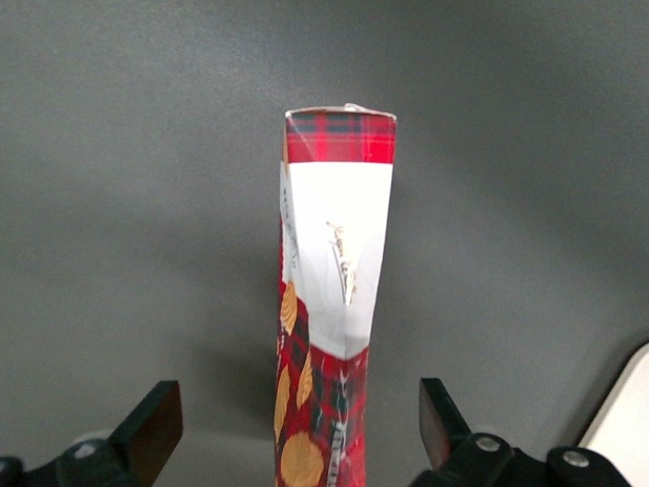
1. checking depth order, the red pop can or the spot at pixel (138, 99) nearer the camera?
not in this picture
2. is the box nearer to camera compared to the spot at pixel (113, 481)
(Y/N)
N
